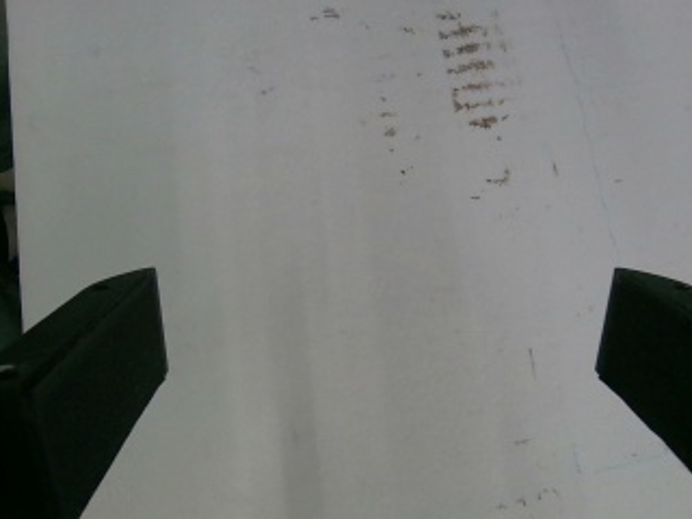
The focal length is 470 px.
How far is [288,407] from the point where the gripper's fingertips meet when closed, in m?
0.125

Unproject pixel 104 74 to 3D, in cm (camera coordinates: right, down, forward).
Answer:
(-12.0, -9.2, 23.0)

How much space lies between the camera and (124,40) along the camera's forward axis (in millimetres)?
234

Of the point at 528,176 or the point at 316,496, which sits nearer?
the point at 316,496

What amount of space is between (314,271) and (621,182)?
0.591 ft

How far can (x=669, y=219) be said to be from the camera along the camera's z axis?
10.44 inches

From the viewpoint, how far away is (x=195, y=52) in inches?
9.40

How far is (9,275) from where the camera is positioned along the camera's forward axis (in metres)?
0.364

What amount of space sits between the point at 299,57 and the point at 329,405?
17.8 cm

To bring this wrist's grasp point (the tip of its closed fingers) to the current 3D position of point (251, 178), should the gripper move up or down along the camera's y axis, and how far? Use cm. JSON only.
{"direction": "up", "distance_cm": 4.9}

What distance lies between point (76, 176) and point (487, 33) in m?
0.232

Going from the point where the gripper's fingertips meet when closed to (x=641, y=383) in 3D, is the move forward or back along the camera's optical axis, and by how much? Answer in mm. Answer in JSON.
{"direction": "back", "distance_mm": 24}

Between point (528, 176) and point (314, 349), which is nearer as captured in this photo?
point (314, 349)

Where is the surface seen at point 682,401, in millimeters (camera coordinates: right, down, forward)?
(56, 24, 79)

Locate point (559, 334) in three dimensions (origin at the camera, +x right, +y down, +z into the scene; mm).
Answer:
(110, 39, 243)

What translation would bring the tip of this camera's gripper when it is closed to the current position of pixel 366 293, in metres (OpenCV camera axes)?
(0.003, 0.008, 0.119)

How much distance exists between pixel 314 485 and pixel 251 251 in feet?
0.368

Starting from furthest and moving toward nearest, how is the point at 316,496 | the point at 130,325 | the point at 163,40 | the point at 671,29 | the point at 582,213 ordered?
the point at 671,29, the point at 582,213, the point at 163,40, the point at 316,496, the point at 130,325

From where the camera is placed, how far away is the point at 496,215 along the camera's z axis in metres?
0.249

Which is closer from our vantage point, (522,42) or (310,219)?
(310,219)

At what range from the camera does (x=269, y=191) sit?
0.763ft

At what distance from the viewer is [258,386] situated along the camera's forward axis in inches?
8.53

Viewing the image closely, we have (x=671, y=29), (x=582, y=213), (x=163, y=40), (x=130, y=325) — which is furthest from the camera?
(x=671, y=29)

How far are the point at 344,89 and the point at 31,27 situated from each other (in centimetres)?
15.9

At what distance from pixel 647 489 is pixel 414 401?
0.422 ft

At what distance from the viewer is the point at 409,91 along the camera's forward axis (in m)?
0.254

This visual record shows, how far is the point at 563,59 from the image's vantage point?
0.273 m
